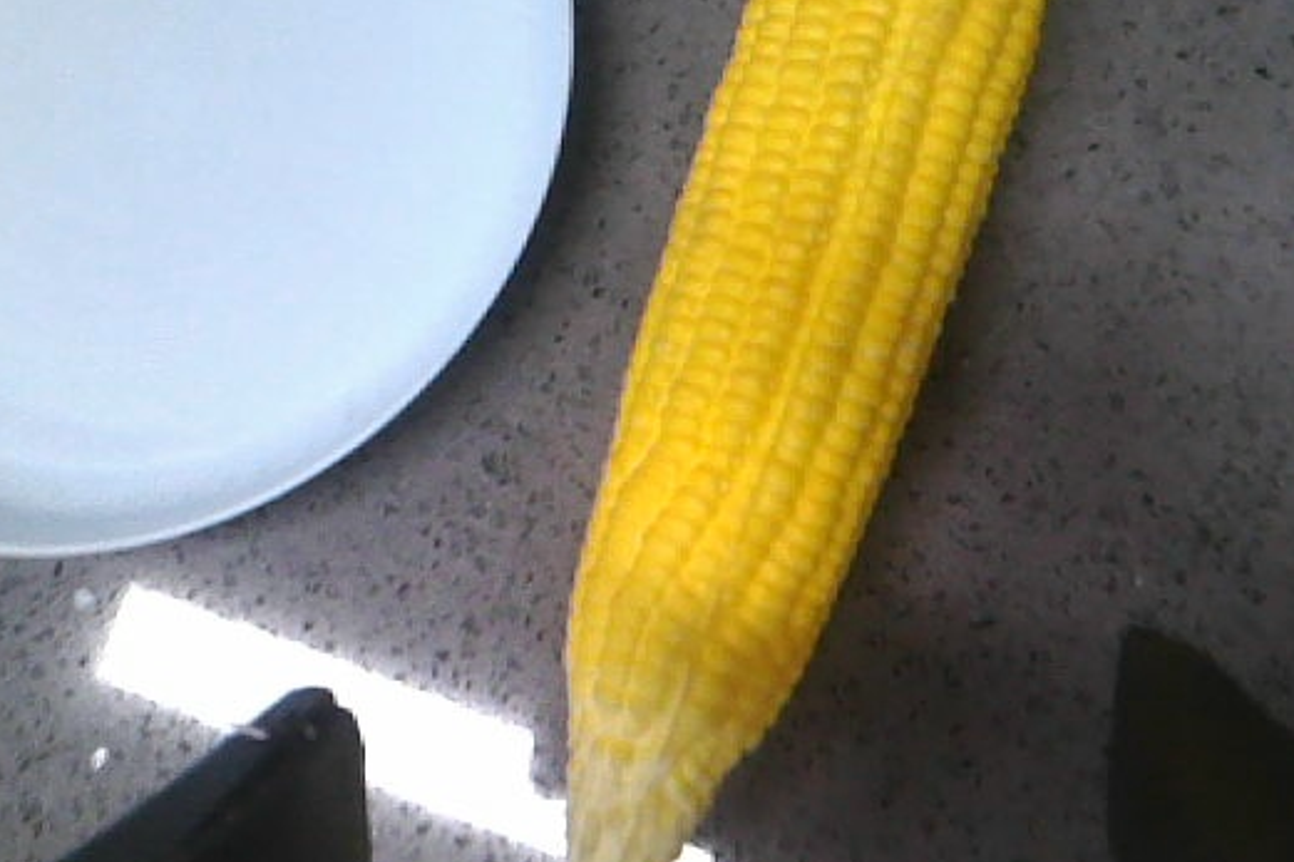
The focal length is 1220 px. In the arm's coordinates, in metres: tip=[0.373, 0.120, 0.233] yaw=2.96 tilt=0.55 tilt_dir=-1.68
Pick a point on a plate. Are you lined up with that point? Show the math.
Plate: at (252, 103)
Going straight down, the gripper lands at: (776, 729)
Error right in the image ≈ -0.102 m
Error up in the image ≈ 0.124 m
Image right, in the arm's axes = (cos(yaw), sin(yaw)) = (cos(2.96), sin(2.96)) = (-0.984, 0.181)
Image up, in the arm's axes = (-sin(yaw), cos(yaw)) = (-0.181, -0.984)
Move = error right * image right + error up * image up = -0.102 * (-0.984, 0.181) + 0.124 * (-0.181, -0.984) = (0.078, -0.140) m
Goal = tip + move = (0.373, 0.120) + (0.078, -0.140) = (0.451, -0.020) m
Length of the move = sqrt(0.078^2 + (-0.140)^2) = 0.160 m
Lined up (within 0.02 m)? 0.160 >= 0.02, so no
